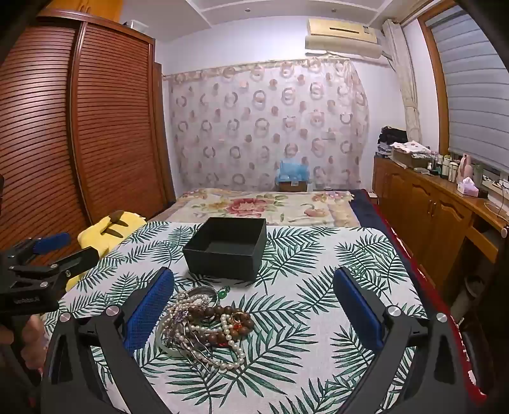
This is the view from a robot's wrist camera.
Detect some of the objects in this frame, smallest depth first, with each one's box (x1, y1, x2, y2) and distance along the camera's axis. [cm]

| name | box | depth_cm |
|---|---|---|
| floral blanket | [45, 222, 425, 414] | 18.9 |
| pearl necklace | [156, 292, 246, 370] | 21.5 |
| black box | [183, 217, 267, 281] | 41.5 |
| yellow plush toy | [66, 211, 146, 291] | 62.4 |
| floral blanket | [153, 188, 359, 227] | 122.6 |
| patterned curtain | [170, 58, 369, 190] | 205.5 |
| blue plastic bag | [276, 161, 309, 183] | 212.3 |

